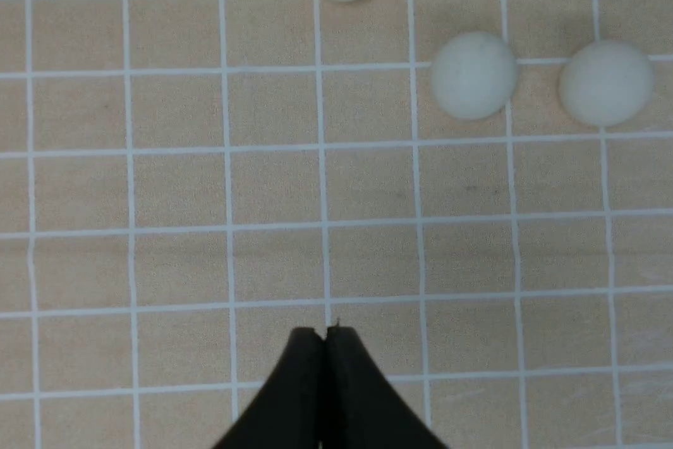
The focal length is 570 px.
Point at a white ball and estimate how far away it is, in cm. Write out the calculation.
Pixel: (607, 74)
Endpoints: (577, 53), (636, 113)
Size in the image = sqrt((636 - 577)^2 + (113 - 53)^2) = 84 px
Actual size ≈ 3.8 cm
Distance = focal length * actual size / size in the image = 570 * 3.8 / 84 = 25.8 cm
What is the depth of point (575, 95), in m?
0.267
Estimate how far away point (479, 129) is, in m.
0.289
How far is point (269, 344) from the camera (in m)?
0.282
